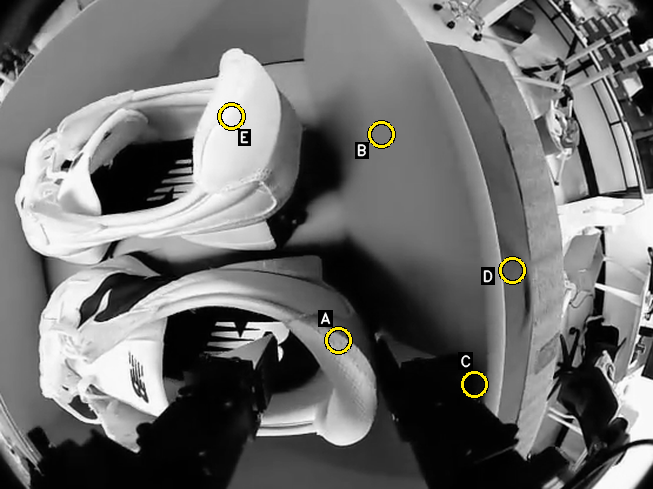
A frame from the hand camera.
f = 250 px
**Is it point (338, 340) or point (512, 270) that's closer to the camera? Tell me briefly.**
Of point (338, 340) and point (512, 270), the camera is closer to point (338, 340).

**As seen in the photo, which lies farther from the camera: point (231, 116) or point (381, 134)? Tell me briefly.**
Of the pair point (231, 116) and point (381, 134), the one farther out is point (381, 134).

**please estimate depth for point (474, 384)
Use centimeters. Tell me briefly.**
The depth of point (474, 384) is 6.0 centimeters.

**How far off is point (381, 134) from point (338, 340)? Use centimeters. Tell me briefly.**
Point (381, 134) lies at a distance from point (338, 340) of about 8.2 centimeters.

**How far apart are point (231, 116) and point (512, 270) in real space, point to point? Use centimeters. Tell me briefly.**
Taking depth into account, point (231, 116) and point (512, 270) are 28.2 centimeters apart.

